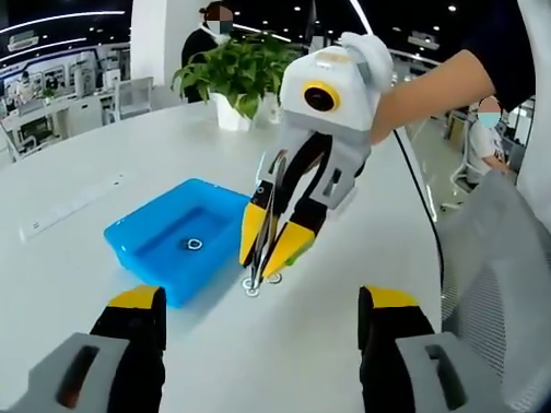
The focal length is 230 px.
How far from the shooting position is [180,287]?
0.651 ft

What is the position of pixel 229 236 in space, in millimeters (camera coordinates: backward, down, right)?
(-259, 35, -53)

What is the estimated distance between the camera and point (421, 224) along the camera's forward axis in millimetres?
368

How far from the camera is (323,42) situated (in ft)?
5.528

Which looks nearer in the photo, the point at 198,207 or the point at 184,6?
the point at 198,207

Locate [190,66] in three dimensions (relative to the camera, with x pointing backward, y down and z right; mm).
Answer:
(-603, -446, -268)

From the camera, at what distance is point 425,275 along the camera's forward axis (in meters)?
0.267

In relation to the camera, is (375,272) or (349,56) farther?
(375,272)

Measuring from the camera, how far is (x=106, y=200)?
340mm

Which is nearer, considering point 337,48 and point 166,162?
point 337,48

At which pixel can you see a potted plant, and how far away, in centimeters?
(239,75), 57.3 centimeters

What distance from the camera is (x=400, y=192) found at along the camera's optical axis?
46.3cm

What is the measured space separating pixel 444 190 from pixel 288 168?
2879mm

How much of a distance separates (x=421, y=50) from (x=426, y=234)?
6083mm

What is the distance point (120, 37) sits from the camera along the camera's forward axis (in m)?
3.341

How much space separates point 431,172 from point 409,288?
318.9 cm

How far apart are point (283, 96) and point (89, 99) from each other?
262.7cm

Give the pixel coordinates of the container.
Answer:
(180, 239)

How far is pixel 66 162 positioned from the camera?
1.487ft
